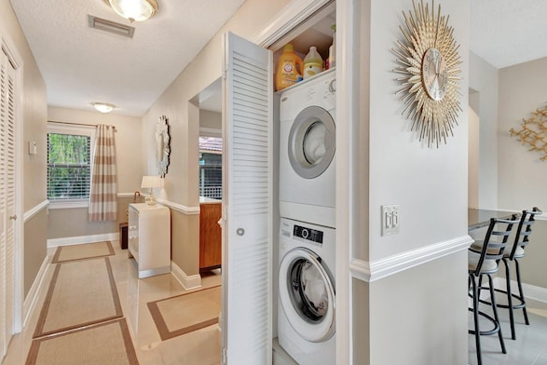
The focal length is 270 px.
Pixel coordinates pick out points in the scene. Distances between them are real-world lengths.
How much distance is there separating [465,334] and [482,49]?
2.57 meters

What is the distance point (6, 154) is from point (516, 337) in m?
4.03

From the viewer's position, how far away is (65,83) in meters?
3.64

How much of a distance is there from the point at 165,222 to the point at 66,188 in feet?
9.20

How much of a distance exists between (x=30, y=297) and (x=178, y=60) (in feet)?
8.93

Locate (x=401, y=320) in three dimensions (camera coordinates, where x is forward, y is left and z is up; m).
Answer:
(1.21, -0.57, -0.61)

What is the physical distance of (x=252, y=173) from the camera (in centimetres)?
161

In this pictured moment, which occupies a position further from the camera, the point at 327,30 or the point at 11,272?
the point at 11,272

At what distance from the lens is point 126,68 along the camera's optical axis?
3.11 meters

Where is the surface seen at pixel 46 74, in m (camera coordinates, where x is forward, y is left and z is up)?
(3.35, 2.76, 1.32)

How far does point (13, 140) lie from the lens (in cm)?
216

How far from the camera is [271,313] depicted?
174 centimetres

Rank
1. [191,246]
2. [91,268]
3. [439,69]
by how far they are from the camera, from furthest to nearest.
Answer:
1. [91,268]
2. [191,246]
3. [439,69]

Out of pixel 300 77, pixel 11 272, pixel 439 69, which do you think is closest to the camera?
pixel 439 69

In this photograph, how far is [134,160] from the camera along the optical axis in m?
5.55

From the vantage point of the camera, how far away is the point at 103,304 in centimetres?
270

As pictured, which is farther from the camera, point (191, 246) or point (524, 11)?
point (191, 246)

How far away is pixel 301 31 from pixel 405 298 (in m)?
1.47

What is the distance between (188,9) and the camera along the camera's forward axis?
2.01m

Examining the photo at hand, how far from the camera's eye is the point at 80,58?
287cm

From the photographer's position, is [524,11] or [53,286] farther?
[53,286]

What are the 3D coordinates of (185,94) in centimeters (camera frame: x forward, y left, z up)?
(310, 99, 100)

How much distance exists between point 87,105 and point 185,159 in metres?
2.96
